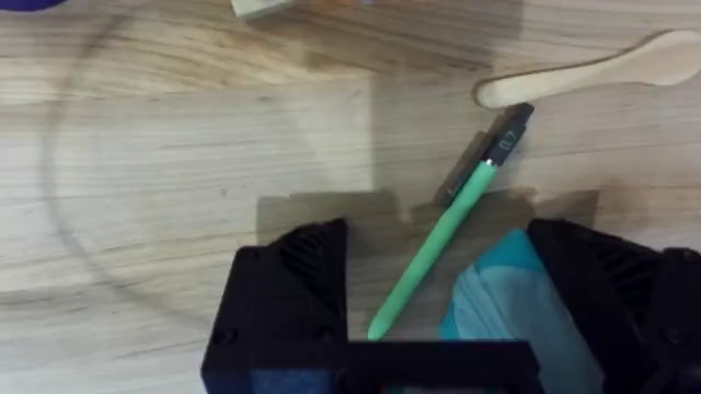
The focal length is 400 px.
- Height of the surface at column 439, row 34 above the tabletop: 0.0 centimetres
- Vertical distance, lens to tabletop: 19.6 centimetres
